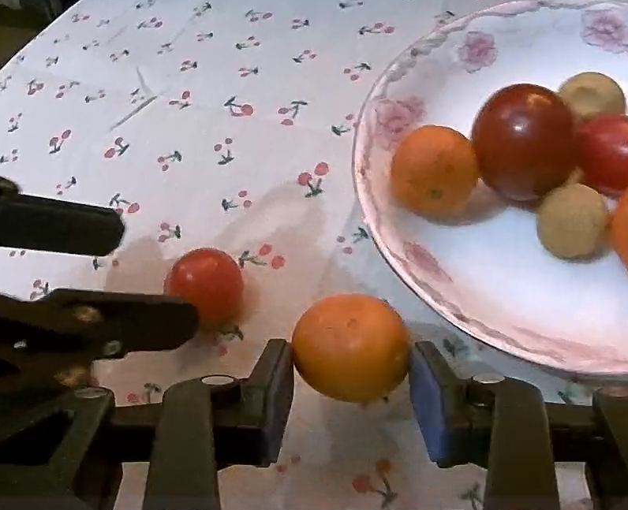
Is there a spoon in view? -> No, there isn't one.
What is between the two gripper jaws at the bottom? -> A round orange fruit is between the gripper jaws.
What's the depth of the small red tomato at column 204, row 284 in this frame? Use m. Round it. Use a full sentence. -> In camera coordinates, the small red tomato at column 204, row 284 has a depth of 0.21 m.
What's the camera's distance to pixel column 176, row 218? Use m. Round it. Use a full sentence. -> The z-distance from the camera to pixel column 176, row 218 is 0.25 m.
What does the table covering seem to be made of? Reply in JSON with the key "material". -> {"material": "fabric"}
